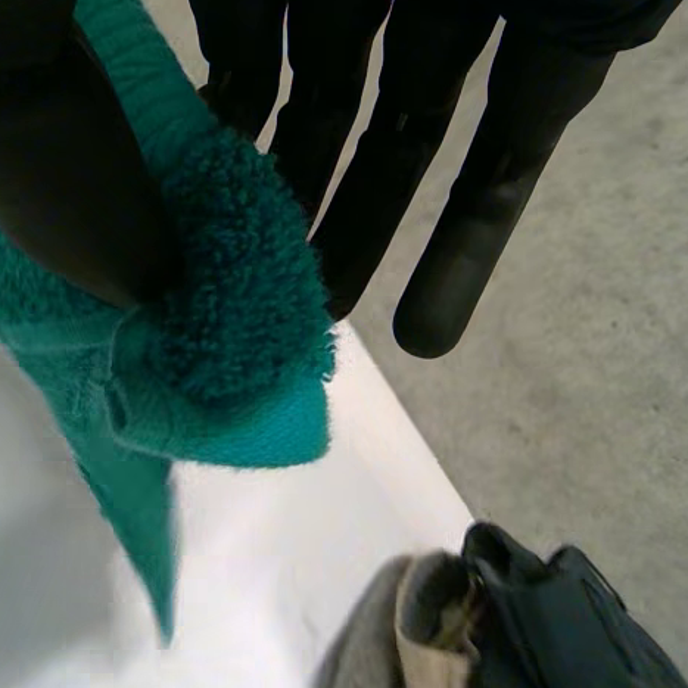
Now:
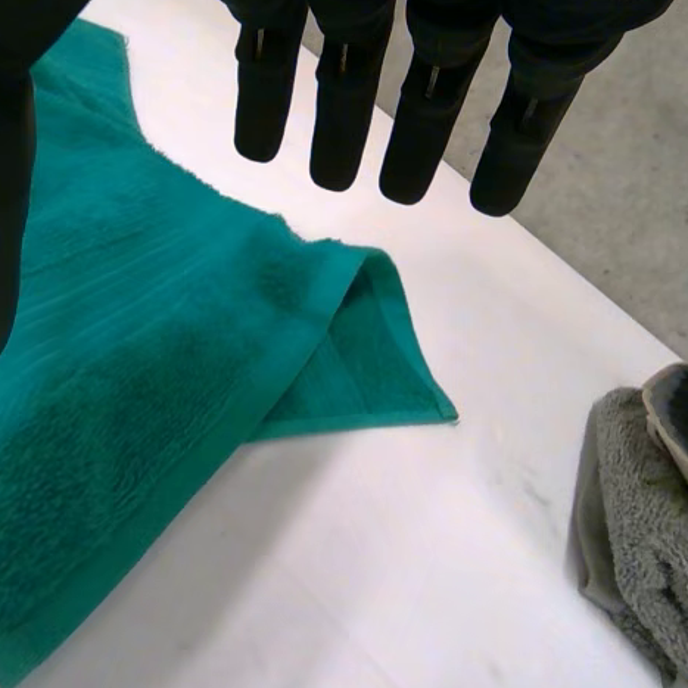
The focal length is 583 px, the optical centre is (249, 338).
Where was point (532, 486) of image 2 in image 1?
[309, 619]
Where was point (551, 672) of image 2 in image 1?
out of view
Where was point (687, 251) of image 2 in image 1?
[504, 453]
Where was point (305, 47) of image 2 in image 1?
hidden
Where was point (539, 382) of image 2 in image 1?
[350, 536]
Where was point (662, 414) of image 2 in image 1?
[413, 587]
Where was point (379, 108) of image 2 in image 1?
hidden
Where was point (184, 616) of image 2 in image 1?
[22, 663]
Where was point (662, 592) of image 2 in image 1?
out of view
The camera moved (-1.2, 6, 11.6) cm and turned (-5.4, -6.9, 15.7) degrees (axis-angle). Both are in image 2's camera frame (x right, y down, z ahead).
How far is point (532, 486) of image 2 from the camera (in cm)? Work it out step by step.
In image 1: (309, 619)
Lens distortion: small
Without the rotation = (309, 619) rotated by (5.4, 6.9, -15.7) degrees = (443, 526)
Parallax in x = 443 − 532 = -89 px
Pixels from centre = 443 − 249 = 194 px
Depth = (focal length × move right − pixels from centre × move ahead) / parallax = (583 × (-1.2) − 194 × 11.6) / (-89) = (-699.6 − 2250.4) / (-89) = -2950 / (-89) = 33.1 cm
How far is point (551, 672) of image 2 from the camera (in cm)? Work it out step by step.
In image 1: out of view, so can't triangulate
Depth by eye ≈ 24.5 cm
